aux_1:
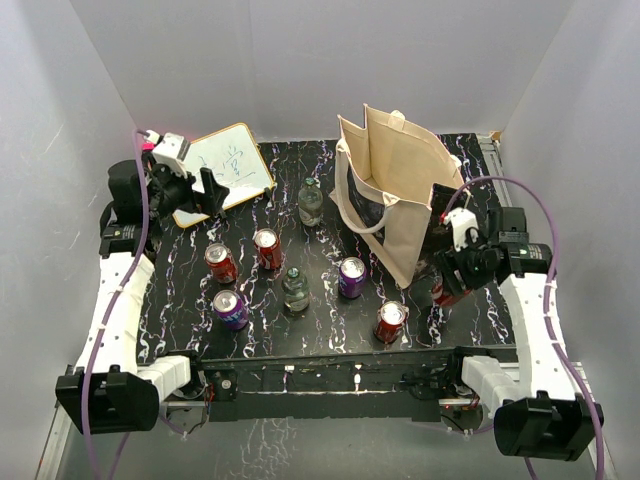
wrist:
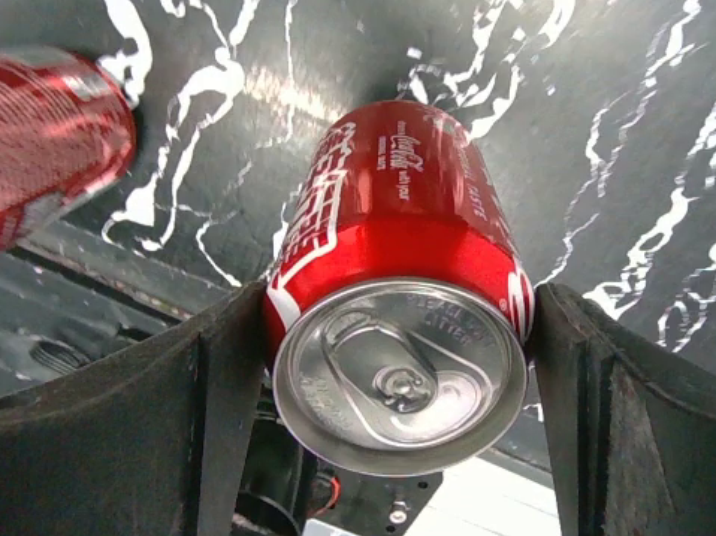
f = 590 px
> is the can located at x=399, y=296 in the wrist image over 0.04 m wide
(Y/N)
Y
